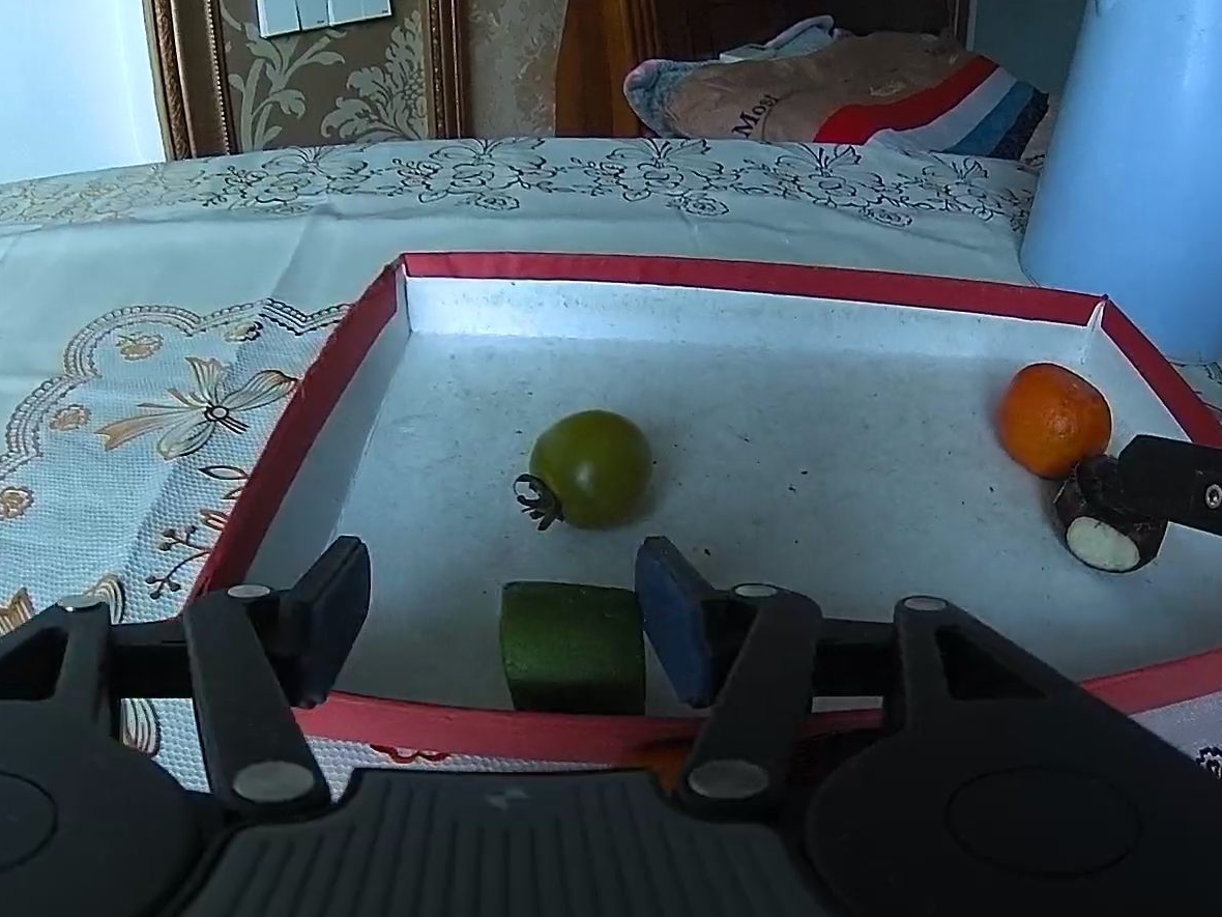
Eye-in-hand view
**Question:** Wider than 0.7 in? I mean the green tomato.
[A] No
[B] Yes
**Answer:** B

